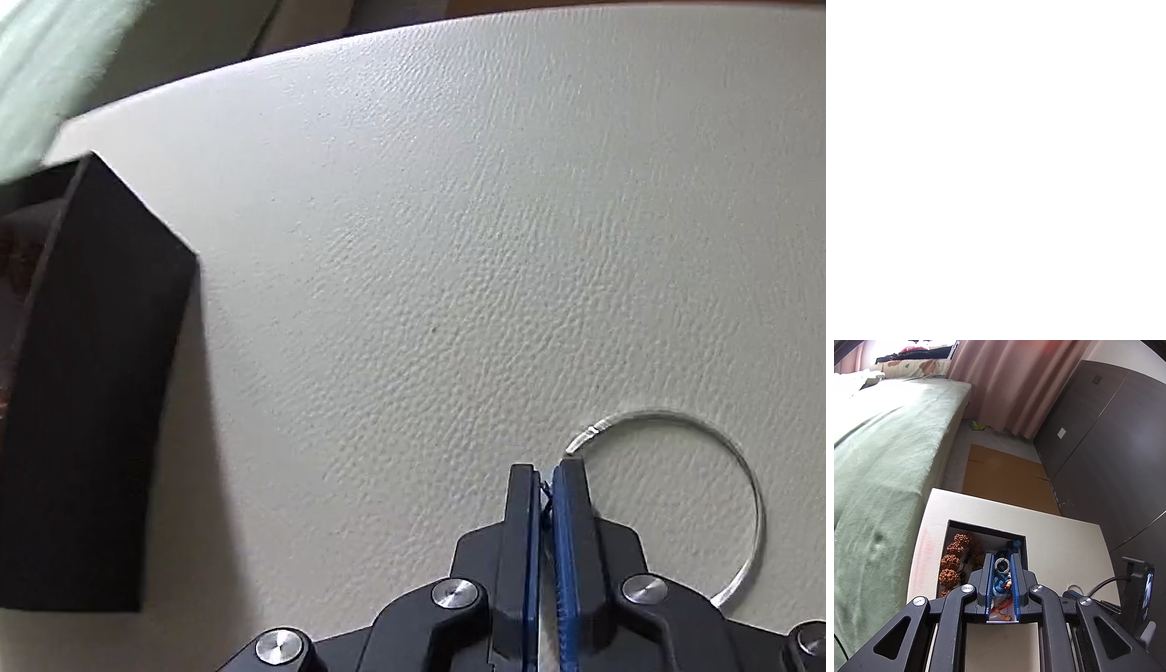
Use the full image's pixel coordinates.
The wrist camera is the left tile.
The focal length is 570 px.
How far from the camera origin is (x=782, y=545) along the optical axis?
0.099 meters

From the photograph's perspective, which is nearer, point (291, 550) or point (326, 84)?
point (291, 550)

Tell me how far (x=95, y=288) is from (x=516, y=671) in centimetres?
12.7

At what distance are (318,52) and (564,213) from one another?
12.9 cm

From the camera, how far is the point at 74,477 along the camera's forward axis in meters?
0.119

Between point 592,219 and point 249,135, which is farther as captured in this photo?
point 249,135

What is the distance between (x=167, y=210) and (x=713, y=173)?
18.4 cm

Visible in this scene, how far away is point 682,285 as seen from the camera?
0.129m

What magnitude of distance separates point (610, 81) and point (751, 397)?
10.9cm

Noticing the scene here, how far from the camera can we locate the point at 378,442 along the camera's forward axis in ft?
0.449

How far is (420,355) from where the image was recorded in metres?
0.143

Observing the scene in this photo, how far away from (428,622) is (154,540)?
109 mm

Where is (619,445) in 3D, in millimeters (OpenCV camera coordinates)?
(46, 25, 120)

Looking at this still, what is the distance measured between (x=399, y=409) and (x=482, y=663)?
0.249 feet

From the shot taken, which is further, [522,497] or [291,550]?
[291,550]

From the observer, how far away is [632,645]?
0.218ft

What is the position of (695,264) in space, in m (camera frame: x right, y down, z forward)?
(0.071, -0.019, 0.129)

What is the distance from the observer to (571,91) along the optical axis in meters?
0.162

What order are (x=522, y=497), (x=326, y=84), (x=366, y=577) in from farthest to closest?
(x=326, y=84) → (x=366, y=577) → (x=522, y=497)

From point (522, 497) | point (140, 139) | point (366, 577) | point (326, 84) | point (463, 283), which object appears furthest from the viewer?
point (140, 139)

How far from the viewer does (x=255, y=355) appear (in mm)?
157

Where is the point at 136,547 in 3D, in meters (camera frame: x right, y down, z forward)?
(-0.080, 0.057, 0.137)

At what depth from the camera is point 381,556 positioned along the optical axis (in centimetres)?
12.6
